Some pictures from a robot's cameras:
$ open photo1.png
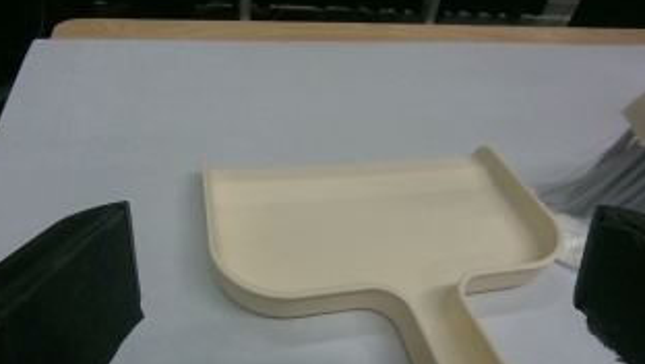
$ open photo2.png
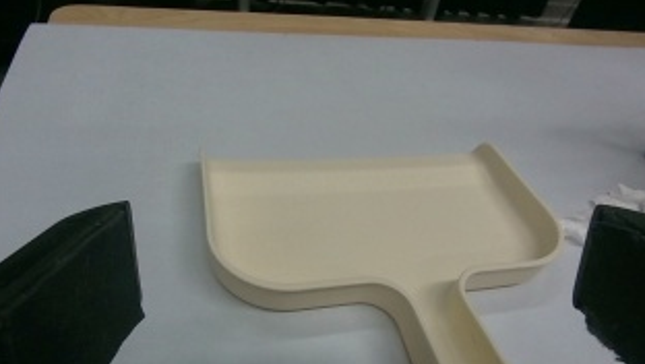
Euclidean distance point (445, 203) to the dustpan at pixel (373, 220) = 47 millimeters
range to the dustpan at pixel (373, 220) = 232 millimeters
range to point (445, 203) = 251 millimeters
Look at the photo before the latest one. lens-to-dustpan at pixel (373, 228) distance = 233 millimeters
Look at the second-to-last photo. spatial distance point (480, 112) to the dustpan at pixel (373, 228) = 168 millimeters
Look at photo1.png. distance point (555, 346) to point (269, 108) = 221 millimeters
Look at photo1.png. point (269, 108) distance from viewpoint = 315 millimeters
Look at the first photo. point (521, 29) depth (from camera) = 575 millimeters
